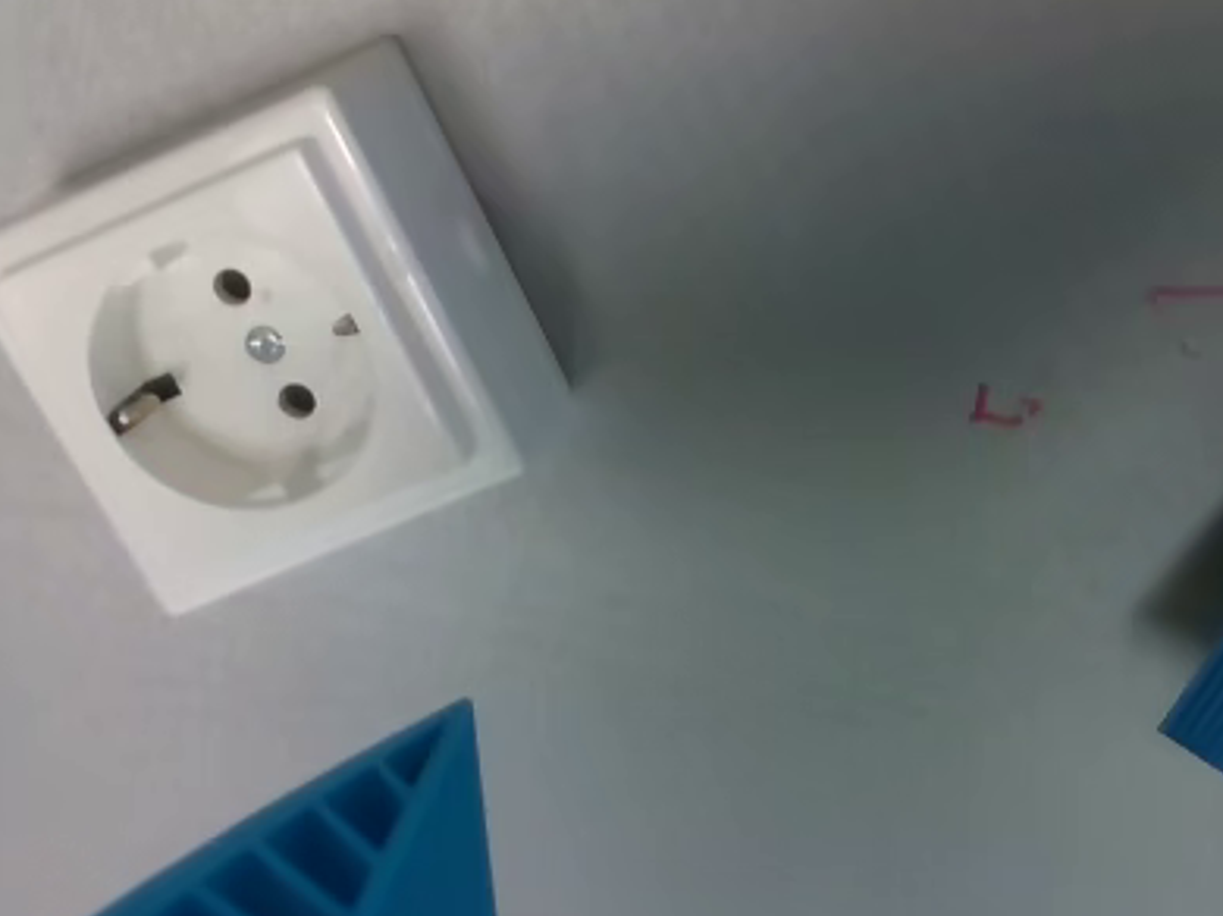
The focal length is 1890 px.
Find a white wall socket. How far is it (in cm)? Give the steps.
Pixel: (271, 334)
Edges: (63, 448), (489, 234)
Size in pixels = √((489 − 63)² + (448 − 234)²) = 477 px
Actual size ≈ 7.4 cm
Depth = focal length × actual size / size in pixels = 1890 × 7.4 / 477 = 29.3 cm
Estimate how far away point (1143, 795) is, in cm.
37.2
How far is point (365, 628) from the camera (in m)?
0.353
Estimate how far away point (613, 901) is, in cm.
38.0
